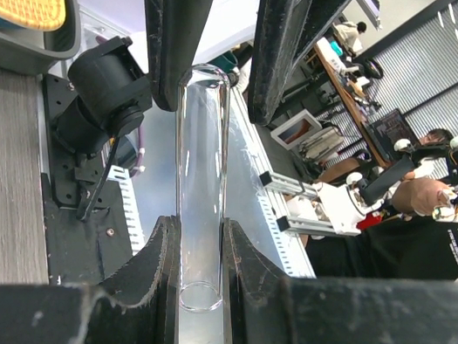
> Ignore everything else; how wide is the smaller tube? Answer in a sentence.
From the image, the width of the smaller tube is estimated at 1.9 centimetres.
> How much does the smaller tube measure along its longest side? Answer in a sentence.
In real life, the smaller tube is about 10.2 centimetres long.
